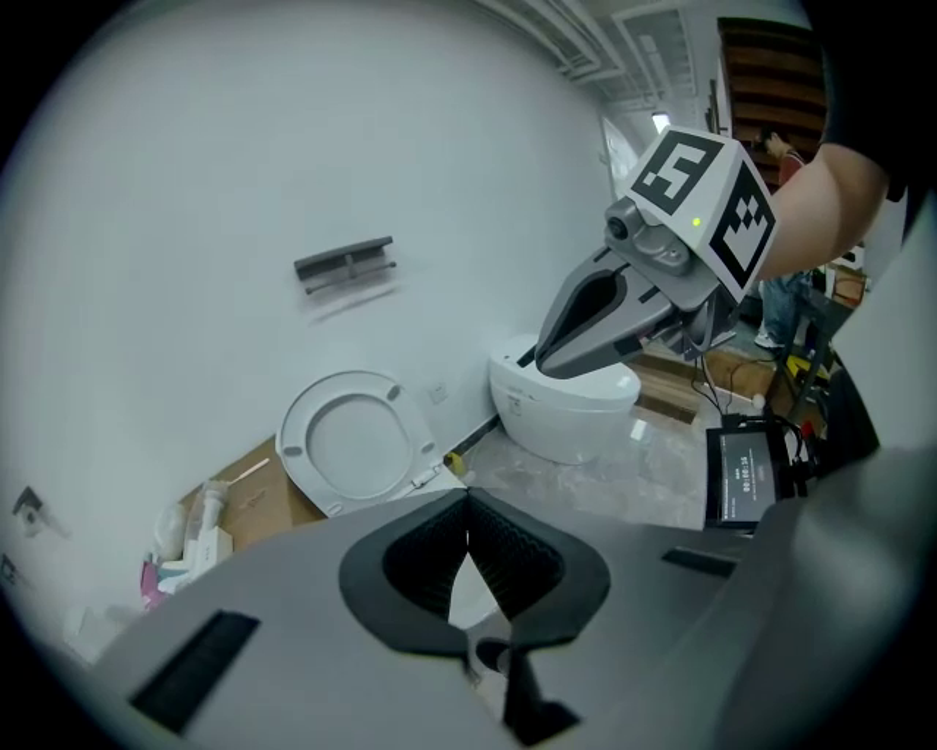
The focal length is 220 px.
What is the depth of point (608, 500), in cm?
81.5
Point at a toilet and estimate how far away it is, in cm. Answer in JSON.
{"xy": [564, 421], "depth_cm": 85.0}
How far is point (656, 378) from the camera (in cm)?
123.2
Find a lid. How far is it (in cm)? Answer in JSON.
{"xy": [356, 441], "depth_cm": 53.3}
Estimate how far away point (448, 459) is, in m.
1.172
